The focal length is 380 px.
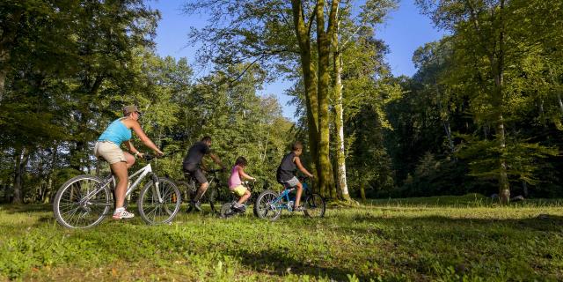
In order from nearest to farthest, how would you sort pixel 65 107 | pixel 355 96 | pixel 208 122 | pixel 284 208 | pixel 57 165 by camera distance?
1. pixel 284 208
2. pixel 65 107
3. pixel 355 96
4. pixel 57 165
5. pixel 208 122

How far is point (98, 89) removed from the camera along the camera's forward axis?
1032 inches

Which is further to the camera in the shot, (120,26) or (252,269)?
(120,26)

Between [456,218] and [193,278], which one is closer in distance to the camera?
[193,278]

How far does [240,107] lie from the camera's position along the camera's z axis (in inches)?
1767

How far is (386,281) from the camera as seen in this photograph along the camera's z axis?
4113 millimetres

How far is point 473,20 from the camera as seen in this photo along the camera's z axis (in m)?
18.0

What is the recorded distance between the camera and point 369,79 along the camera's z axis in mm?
24453

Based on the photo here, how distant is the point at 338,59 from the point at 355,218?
1359 cm

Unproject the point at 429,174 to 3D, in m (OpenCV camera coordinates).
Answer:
(16.12, 3.59, 41.50)

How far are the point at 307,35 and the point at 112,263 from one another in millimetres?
12138

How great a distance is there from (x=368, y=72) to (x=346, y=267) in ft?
86.1

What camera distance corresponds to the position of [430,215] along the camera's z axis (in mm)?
10453

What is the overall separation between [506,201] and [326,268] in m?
15.4

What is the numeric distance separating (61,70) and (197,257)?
12.8 metres

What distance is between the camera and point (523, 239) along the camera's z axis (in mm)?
6320

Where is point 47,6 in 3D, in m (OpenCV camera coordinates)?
(-7.61, -4.37, 12.43)

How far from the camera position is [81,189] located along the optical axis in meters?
6.41

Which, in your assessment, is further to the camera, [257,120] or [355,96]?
[257,120]

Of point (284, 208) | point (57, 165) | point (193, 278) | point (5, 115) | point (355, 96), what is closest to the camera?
point (193, 278)

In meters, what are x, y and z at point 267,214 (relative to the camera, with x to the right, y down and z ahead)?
(-0.33, 1.79, 9.32)

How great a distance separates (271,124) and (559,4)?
3760 centimetres

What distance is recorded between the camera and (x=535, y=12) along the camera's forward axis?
16.0 m
